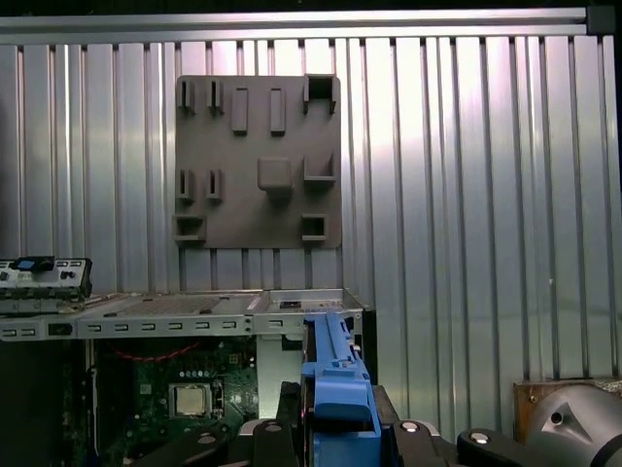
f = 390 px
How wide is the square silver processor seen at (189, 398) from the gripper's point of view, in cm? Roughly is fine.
5 cm.

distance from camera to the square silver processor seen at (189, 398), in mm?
457 mm.

